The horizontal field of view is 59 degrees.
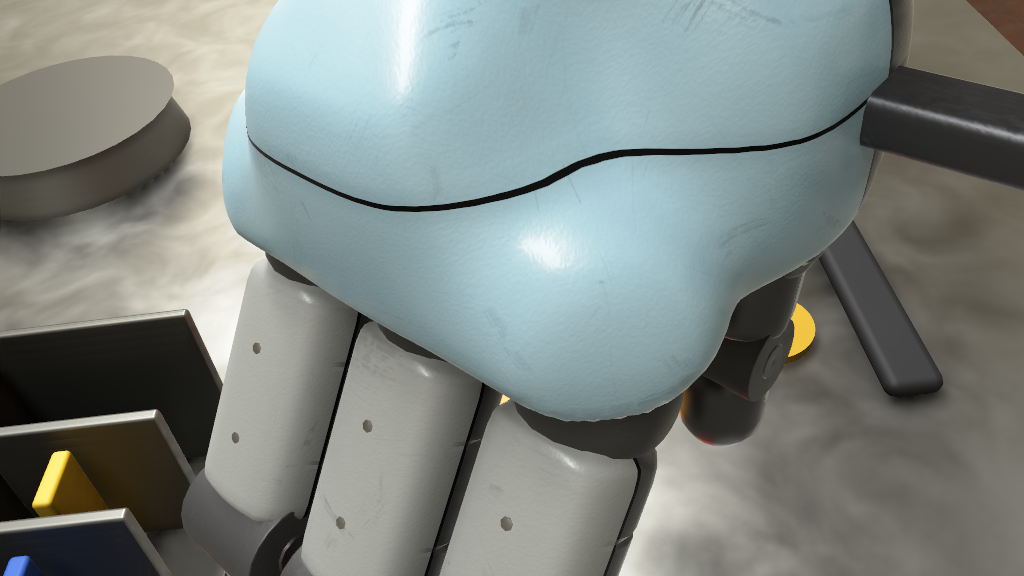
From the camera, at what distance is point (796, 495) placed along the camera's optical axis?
1.402 feet

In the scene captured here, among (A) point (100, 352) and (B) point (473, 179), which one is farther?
(A) point (100, 352)

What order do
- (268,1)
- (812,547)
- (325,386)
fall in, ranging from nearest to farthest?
(325,386), (812,547), (268,1)

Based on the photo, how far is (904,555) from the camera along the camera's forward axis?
39.9 centimetres

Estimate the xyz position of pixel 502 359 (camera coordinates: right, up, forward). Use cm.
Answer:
(-0.1, -0.9, 11.4)

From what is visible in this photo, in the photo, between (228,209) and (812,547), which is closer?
(228,209)

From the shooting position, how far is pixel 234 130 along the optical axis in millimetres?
143

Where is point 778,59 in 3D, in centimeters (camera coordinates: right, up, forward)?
(3.1, 2.7, 10.7)

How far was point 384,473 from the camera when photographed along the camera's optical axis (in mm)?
146

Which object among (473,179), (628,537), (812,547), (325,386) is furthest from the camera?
(812,547)

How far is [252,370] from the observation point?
0.541 feet

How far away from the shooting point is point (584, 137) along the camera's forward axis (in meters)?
0.114

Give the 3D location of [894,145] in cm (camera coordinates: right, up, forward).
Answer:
(5.0, 1.9, 11.8)

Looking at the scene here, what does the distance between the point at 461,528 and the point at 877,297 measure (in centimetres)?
42.3

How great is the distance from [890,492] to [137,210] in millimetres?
535

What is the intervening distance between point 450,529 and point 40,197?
61.8 cm

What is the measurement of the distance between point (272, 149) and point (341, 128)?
0.016 meters

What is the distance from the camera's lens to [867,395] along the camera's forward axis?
468mm

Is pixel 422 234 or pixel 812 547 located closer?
pixel 422 234

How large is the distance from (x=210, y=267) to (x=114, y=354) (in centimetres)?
19.7

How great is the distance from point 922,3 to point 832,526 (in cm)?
54.9

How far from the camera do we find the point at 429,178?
0.354 feet

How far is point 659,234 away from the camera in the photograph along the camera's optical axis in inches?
4.38
